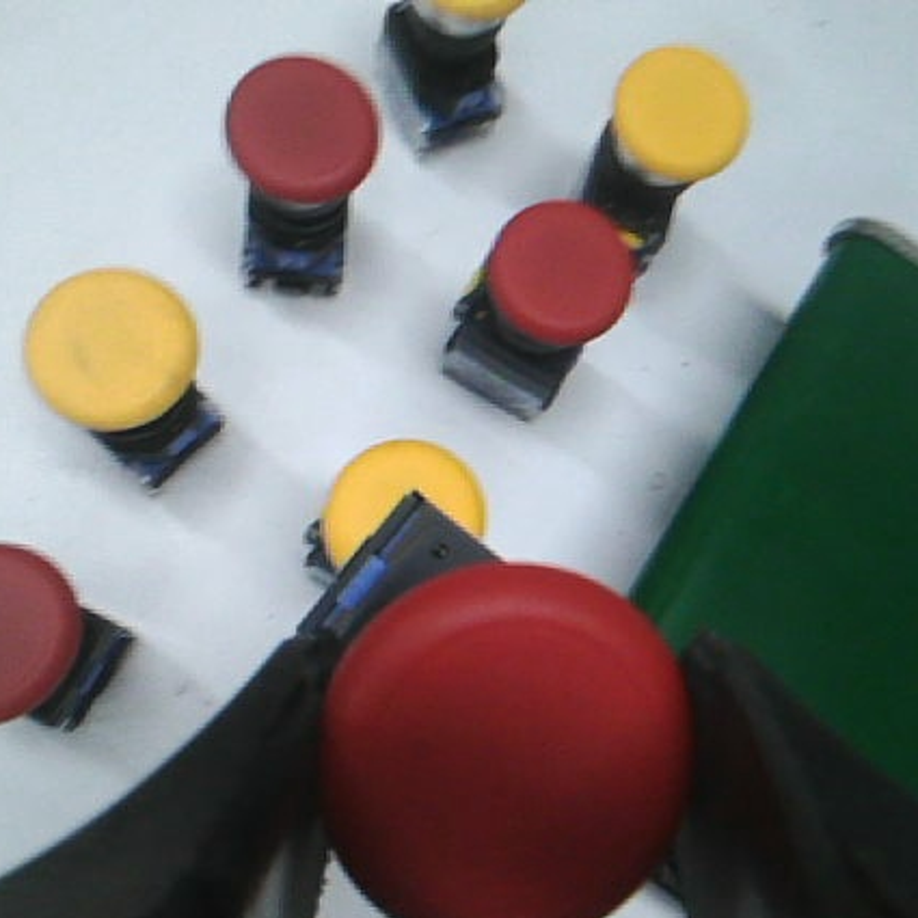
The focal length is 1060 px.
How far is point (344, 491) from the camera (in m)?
0.249
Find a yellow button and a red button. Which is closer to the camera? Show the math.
Yellow button: at (111, 351), depth: about 24.4 cm
Red button: at (504, 765), depth: about 10.9 cm
Compare the depths: 10.9 < 24.4
Closer to the camera: red button
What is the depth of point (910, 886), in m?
0.072
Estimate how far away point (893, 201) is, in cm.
38.6
